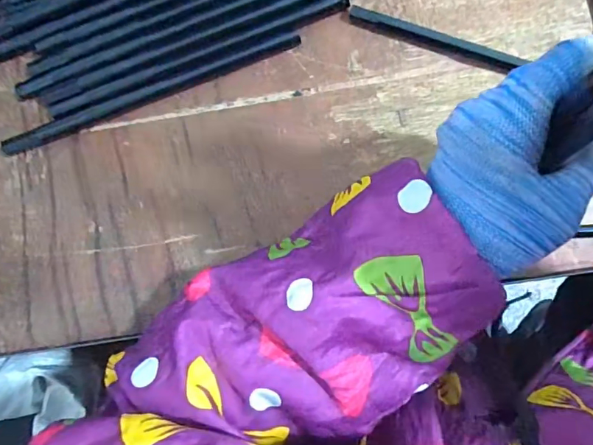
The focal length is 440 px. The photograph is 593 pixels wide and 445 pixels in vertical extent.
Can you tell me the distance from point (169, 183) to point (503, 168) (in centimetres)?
23.8

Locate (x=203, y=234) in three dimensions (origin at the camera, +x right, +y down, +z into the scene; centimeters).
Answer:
(-6.6, 0.9, 32.4)

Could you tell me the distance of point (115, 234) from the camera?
332 mm

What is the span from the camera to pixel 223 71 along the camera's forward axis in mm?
336

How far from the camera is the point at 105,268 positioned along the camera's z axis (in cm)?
32.9

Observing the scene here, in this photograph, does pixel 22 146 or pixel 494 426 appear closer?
pixel 494 426

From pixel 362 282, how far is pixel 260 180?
0.148 meters

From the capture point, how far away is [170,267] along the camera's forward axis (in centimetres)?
32.6

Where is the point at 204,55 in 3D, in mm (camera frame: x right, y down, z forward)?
(-69, -126, 342)

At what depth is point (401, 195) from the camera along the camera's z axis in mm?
200

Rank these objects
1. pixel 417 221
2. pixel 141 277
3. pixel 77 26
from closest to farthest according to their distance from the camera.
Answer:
pixel 417 221 < pixel 141 277 < pixel 77 26

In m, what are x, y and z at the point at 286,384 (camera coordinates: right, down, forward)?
(-0.005, 0.082, 0.225)

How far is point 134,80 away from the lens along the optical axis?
346 millimetres

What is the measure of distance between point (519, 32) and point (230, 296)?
0.885 feet

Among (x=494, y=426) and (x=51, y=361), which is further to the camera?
(x=51, y=361)

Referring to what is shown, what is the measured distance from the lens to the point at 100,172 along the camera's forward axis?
0.338 metres

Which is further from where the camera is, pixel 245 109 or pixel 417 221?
pixel 245 109

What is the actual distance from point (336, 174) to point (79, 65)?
21.8 cm

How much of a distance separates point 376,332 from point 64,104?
11.34 inches

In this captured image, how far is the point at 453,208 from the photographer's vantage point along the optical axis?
187mm

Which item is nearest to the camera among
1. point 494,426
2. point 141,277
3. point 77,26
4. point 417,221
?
point 417,221

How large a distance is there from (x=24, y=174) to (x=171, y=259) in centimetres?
13.1

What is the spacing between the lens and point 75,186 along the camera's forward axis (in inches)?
13.34
